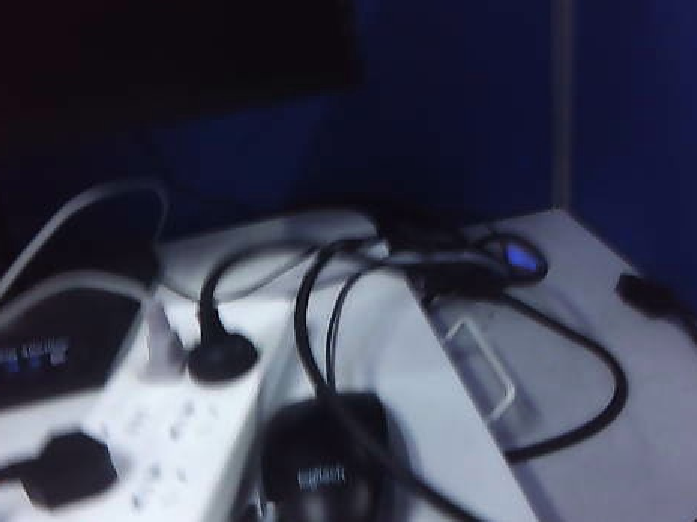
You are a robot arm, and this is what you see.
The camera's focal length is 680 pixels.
Work out how far the surface at column 446, row 165 is from the camera's viewpoint. [cm]
=> 64.3 cm
For my depth test, please say which of the surface at column 509, row 21 and the surface at column 253, row 29 is the farther object.
=> the surface at column 509, row 21
Which is at a greater distance from the camera, the surface at column 205, row 512 or the surface at column 437, row 215?
=> the surface at column 437, row 215
For this image, determine the depth of the surface at column 558, row 65. [cm]
=> 61.2 cm
